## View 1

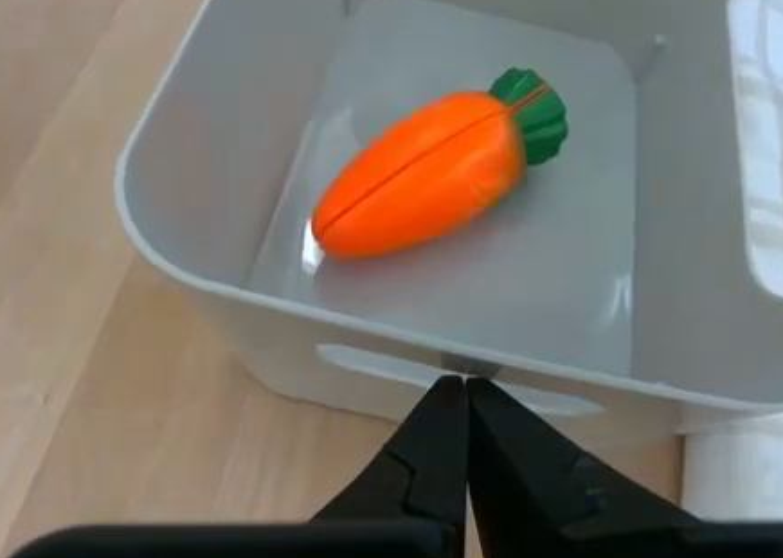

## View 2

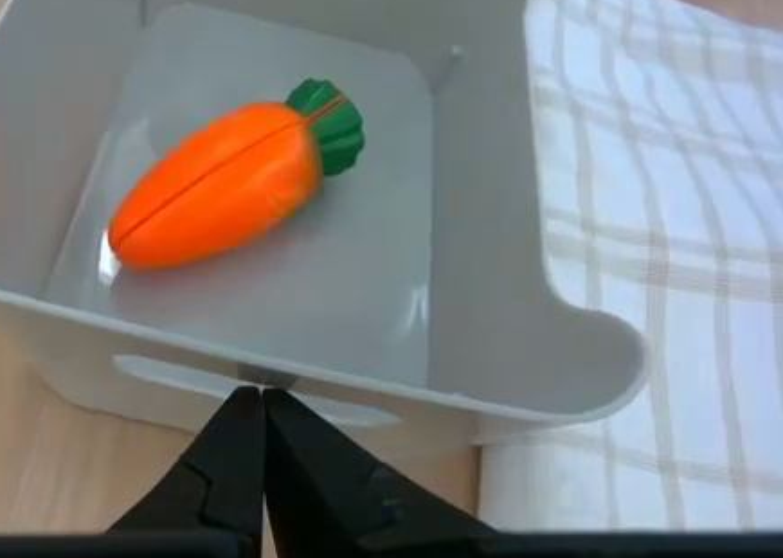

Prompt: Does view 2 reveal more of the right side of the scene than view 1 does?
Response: yes

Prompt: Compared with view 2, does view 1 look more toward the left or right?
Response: left

